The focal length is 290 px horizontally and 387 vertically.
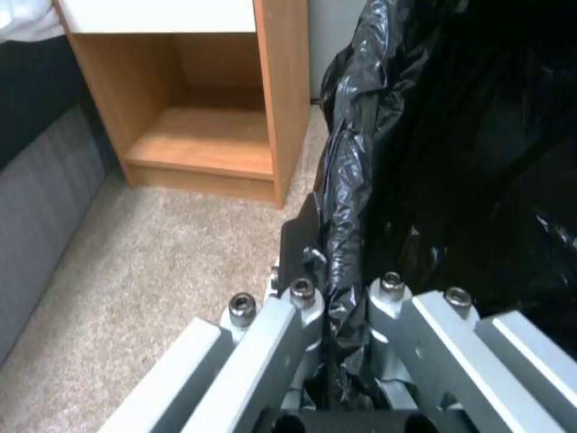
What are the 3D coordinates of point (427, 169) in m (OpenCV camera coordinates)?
(0.084, -0.023, 0.177)

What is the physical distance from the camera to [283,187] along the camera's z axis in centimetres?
61.9

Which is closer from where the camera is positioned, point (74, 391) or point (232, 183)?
point (74, 391)

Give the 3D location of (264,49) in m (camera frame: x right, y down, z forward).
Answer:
(-0.039, -0.203, 0.469)

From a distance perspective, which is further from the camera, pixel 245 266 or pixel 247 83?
pixel 247 83

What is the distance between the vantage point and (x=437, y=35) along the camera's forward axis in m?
0.129

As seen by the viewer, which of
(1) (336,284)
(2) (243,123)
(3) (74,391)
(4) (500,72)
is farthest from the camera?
(2) (243,123)

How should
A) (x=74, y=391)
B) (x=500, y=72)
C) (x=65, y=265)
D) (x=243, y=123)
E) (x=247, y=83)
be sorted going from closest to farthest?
1. (x=500, y=72)
2. (x=74, y=391)
3. (x=65, y=265)
4. (x=243, y=123)
5. (x=247, y=83)

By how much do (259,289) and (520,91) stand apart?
0.415m

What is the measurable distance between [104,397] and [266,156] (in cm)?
42.0

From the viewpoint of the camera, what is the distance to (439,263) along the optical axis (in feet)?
0.620

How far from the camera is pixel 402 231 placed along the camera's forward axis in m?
0.187

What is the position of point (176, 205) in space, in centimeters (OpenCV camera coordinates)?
(-25.1, -2.3, 65.6)

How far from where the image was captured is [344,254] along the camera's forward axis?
0.335ft

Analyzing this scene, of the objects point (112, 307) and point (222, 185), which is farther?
point (222, 185)

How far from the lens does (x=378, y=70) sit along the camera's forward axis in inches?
4.51

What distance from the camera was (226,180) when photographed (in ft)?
2.119

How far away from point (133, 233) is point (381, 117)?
2.017ft

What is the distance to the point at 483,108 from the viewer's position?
0.164 meters

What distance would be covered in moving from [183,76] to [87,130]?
0.293 m

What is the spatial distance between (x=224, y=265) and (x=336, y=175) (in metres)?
0.463

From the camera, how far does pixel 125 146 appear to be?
66.9 cm

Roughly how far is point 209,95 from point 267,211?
36.4 cm
